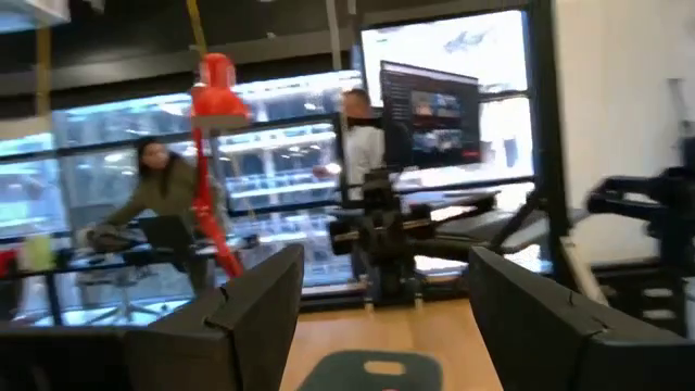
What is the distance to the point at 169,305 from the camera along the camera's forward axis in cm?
344.9

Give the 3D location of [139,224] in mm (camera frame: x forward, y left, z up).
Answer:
(2241, 1357, -162)

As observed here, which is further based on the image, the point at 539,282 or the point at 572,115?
the point at 572,115

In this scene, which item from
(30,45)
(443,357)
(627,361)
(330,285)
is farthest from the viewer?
(30,45)

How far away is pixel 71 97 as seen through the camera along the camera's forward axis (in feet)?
11.324

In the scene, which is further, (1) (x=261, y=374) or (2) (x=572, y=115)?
(2) (x=572, y=115)

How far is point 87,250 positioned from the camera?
2.381 meters

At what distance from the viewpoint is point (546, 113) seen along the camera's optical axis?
702 millimetres

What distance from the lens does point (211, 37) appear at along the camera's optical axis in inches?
131.73

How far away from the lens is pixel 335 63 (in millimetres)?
3402

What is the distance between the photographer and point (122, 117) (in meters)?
3.530

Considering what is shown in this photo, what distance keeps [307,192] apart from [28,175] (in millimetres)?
2826

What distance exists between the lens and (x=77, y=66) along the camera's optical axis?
3335mm

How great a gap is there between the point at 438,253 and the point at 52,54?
4.162 metres

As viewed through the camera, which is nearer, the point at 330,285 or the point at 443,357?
the point at 443,357

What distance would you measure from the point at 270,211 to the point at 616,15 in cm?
357.3

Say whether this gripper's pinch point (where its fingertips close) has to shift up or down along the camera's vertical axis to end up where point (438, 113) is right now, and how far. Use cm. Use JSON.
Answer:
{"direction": "up", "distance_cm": 34.3}

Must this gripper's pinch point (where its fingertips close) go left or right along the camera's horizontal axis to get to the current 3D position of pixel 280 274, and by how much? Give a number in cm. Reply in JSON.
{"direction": "left", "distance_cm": 2.7}

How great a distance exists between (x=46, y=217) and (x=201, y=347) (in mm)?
4707

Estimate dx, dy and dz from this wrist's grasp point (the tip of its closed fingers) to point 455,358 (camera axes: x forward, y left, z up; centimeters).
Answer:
(41.7, -14.8, -22.2)

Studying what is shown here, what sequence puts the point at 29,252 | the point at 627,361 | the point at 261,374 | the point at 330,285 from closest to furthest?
the point at 627,361 → the point at 261,374 → the point at 330,285 → the point at 29,252

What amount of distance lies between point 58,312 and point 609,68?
15.275ft

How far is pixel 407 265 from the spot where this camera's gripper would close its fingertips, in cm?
72.3

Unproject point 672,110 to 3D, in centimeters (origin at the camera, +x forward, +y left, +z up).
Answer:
(297.0, -274.8, 75.9)

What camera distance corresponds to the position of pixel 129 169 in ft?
11.809

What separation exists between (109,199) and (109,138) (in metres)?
0.628

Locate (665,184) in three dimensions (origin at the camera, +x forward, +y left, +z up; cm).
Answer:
(71.8, -65.0, 3.1)
